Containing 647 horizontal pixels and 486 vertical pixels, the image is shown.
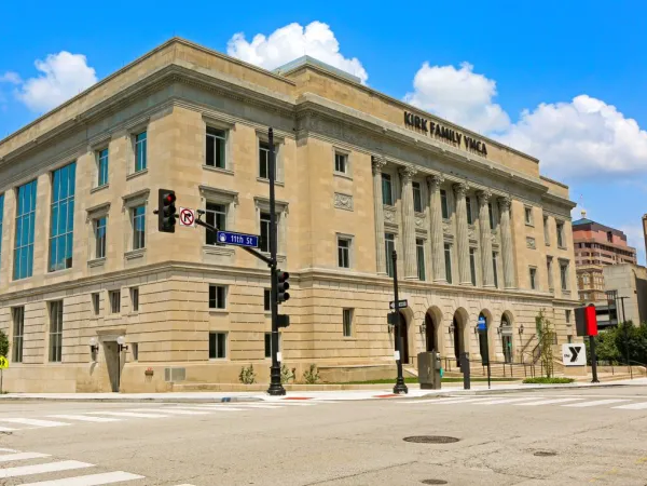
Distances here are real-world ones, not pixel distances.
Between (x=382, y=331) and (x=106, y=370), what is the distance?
56.3ft

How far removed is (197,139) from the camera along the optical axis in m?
37.2

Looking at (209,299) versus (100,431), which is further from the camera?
(209,299)

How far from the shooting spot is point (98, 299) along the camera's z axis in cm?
3995

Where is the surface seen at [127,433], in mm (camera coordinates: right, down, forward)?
(-3968, 3858, 13922)

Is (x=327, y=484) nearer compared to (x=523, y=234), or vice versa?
(x=327, y=484)

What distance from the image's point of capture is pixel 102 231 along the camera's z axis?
4077cm

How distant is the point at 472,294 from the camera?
53.0 metres

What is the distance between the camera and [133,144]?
129ft

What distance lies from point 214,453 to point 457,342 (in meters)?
42.4

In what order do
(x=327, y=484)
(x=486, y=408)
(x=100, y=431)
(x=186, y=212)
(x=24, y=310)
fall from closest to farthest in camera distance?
(x=327, y=484)
(x=100, y=431)
(x=486, y=408)
(x=186, y=212)
(x=24, y=310)

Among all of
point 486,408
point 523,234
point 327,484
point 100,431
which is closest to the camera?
point 327,484

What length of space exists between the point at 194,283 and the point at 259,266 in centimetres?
469

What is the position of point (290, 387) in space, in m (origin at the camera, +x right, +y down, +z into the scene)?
(-1.61, 7.01, 33.72)

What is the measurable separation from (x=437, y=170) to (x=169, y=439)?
41.5 metres

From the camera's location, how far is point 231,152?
39.0m

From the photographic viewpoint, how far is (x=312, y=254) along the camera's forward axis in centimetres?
4112

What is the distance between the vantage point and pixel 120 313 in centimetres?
3761

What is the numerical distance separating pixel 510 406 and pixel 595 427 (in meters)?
5.47

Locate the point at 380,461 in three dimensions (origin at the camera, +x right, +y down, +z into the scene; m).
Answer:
(0.82, 3.18, 10.12)

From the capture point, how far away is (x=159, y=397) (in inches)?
1082

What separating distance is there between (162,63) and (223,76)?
11.3 ft
